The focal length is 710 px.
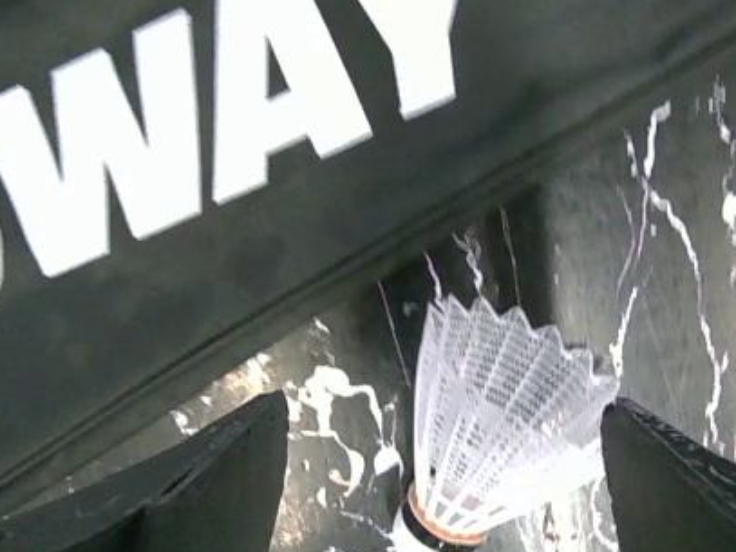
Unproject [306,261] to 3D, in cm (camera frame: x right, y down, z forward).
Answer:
(-1.7, -0.4, 20.8)

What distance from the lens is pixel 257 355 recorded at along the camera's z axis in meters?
0.222

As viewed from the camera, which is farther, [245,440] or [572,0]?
[572,0]

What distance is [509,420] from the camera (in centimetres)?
17.2

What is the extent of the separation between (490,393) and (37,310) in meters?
0.136

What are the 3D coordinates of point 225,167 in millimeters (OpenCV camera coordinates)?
(-40, -30, 208)

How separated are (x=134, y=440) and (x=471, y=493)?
10.9 centimetres

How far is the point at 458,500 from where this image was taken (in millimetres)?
186

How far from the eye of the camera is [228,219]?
0.210 meters

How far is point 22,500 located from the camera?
22.7 cm

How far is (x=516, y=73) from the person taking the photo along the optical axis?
195 mm

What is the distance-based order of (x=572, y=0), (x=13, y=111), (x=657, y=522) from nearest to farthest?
(x=657, y=522) → (x=572, y=0) → (x=13, y=111)

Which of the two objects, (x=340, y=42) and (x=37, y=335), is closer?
(x=340, y=42)

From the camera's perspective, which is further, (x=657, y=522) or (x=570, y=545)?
(x=570, y=545)

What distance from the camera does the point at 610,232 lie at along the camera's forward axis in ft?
0.677

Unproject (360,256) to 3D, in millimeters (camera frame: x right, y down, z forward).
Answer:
(-2, -6, 207)

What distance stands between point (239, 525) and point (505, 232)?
125 millimetres

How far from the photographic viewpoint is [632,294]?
208mm

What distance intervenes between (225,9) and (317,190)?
0.175ft

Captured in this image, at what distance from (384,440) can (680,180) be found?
12.1 centimetres

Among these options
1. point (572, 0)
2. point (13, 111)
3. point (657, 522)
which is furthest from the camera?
point (13, 111)

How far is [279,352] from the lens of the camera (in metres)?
0.221

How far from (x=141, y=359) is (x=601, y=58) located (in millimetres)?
157
